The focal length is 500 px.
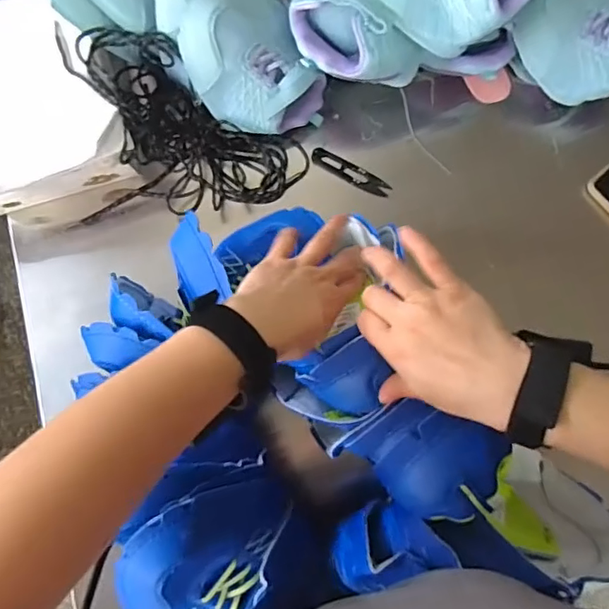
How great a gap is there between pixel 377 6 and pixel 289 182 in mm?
212

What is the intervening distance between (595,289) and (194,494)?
0.617m

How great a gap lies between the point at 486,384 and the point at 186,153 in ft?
1.432

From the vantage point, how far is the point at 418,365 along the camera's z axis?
0.331 metres

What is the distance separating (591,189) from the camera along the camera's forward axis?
1.903ft

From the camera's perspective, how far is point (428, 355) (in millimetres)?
327

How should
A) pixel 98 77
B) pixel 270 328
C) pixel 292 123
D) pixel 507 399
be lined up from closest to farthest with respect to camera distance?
pixel 507 399, pixel 270 328, pixel 98 77, pixel 292 123

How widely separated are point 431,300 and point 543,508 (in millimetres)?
314

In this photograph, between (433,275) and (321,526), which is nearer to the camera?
(433,275)

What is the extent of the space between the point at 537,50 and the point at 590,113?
0.135m

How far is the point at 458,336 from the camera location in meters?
0.323

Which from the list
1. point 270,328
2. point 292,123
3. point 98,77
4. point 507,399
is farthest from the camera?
point 292,123

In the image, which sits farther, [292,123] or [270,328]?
[292,123]

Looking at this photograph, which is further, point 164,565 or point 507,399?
point 164,565

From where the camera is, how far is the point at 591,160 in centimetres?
66.3

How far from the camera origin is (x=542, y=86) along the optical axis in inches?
22.05

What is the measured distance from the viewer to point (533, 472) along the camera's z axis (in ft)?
1.737

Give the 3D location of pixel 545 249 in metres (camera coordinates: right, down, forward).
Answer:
(0.367, -0.084, 0.744)

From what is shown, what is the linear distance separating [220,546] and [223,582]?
0.039 m

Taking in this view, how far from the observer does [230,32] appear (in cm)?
50.6

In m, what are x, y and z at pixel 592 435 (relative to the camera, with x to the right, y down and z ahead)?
(0.167, 0.075, 0.292)

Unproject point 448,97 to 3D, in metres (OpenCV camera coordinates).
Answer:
(0.193, -0.277, 0.644)

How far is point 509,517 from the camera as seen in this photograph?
0.484 m
